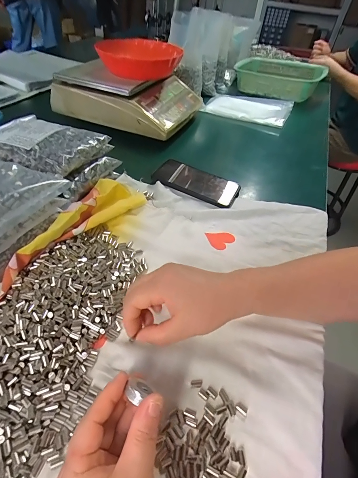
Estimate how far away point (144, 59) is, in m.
0.637
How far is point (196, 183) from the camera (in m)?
0.507
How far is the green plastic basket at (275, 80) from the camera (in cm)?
96.6
